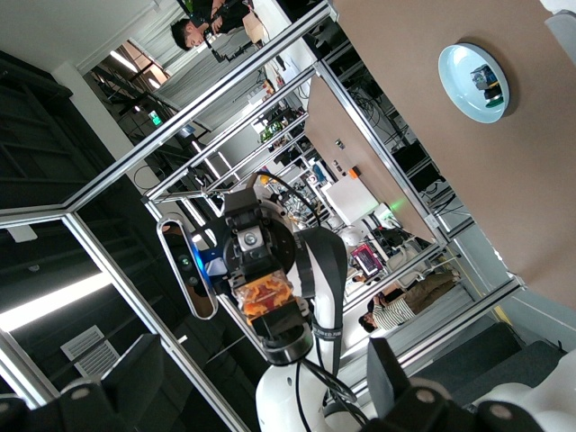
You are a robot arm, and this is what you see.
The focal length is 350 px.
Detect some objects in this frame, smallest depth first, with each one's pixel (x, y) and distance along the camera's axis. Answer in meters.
- orange object: [273, 291]; 0.360 m
- light blue bowl: [456, 61]; 0.725 m
- white box: [349, 197]; 2.714 m

